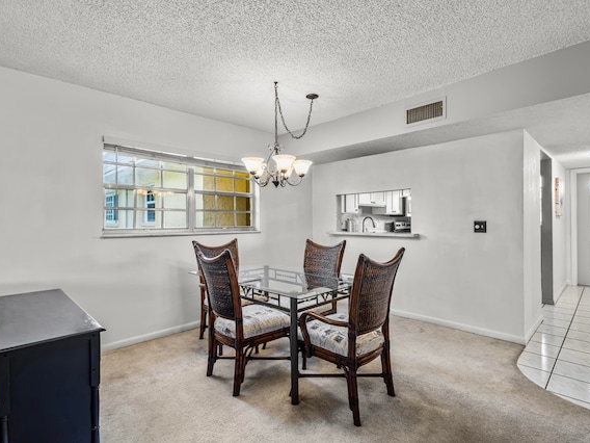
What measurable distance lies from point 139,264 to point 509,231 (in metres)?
3.86

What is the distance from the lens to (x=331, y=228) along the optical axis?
198 inches

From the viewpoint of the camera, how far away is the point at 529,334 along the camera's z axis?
10.8 feet

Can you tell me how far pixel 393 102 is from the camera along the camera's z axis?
11.7ft

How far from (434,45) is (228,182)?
9.55 feet

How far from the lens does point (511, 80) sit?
108 inches

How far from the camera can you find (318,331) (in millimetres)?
2215

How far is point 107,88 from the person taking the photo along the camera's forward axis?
3.20 m

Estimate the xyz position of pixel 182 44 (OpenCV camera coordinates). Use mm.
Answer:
(-825, -1300, 2414)

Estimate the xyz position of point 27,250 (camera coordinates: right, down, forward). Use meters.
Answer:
(-2.28, 0.24, 2.85)

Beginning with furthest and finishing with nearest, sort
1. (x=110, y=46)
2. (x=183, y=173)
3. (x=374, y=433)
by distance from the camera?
(x=183, y=173) > (x=110, y=46) > (x=374, y=433)

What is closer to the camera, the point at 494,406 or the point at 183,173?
the point at 494,406

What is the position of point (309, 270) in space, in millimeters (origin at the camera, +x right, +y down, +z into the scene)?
(143, 493, 3241)

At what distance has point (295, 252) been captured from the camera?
5.04 metres

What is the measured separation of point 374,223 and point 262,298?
351 centimetres

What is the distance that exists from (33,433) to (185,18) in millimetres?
2345

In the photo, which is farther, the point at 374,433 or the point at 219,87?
the point at 219,87

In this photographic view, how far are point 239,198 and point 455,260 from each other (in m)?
2.86

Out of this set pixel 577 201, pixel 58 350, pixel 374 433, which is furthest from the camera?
pixel 577 201

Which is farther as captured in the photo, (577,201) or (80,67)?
(577,201)

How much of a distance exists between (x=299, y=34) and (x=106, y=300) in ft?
9.72

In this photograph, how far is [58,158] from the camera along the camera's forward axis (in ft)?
9.91

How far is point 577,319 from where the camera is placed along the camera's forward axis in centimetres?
387
